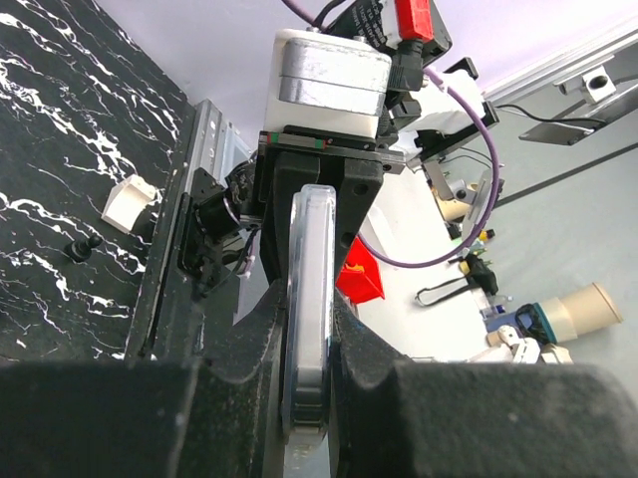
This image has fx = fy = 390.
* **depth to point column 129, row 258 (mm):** 429
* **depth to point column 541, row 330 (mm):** 2121
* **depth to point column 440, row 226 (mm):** 2943
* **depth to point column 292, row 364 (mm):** 94
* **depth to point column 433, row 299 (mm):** 2476
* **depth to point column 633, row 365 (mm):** 2122
